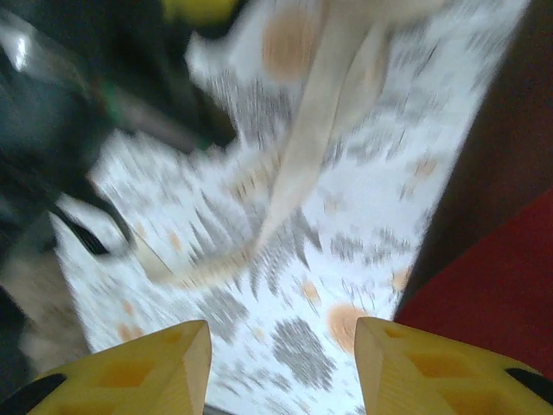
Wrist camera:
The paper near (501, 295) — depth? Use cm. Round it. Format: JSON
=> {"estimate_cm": 17}
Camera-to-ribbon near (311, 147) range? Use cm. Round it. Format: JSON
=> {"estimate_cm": 22}
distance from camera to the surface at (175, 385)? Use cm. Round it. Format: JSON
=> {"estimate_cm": 7}
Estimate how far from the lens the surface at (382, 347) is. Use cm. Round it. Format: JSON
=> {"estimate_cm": 7}
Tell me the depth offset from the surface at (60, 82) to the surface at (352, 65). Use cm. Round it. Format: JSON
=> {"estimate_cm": 10}
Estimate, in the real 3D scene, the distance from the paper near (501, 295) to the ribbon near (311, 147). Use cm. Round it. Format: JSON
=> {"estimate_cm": 13}
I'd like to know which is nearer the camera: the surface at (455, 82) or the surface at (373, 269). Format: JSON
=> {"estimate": "surface at (455, 82)"}
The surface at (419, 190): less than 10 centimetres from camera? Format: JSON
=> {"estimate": false}
